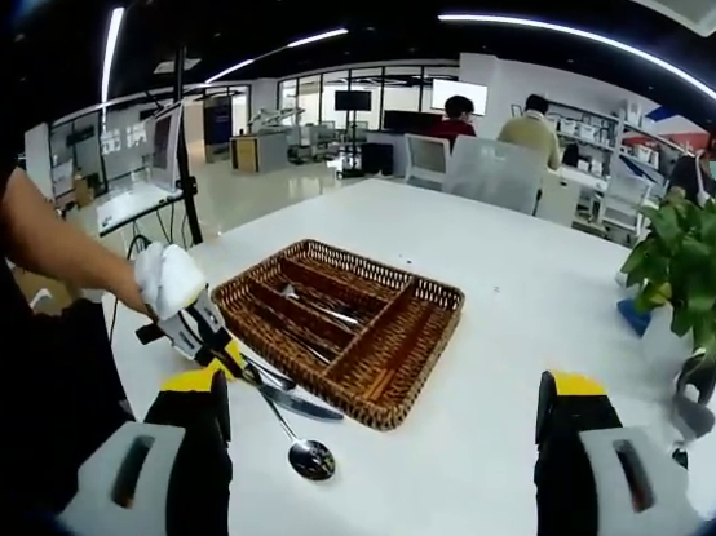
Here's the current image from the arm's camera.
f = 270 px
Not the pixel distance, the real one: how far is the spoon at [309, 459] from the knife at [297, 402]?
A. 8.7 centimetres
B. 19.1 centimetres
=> A
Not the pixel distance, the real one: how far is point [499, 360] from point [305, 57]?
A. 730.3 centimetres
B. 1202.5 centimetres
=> A
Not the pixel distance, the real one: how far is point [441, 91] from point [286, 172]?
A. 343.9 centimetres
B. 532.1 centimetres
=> A
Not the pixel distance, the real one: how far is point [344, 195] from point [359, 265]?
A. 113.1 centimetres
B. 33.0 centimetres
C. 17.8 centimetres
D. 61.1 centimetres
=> D
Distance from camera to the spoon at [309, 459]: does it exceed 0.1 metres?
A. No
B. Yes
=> B
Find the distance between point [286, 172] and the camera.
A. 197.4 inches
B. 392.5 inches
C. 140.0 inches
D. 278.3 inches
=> A
